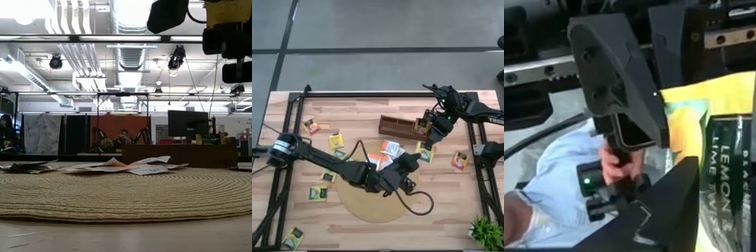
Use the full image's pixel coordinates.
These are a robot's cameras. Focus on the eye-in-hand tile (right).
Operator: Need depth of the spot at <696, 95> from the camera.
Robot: Around 12.9 centimetres.
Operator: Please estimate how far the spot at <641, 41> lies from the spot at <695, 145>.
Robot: Around 9.7 centimetres.
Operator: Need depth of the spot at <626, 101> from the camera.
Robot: Around 18.2 centimetres.
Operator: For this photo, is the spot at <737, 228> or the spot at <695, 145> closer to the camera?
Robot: The spot at <737, 228>.
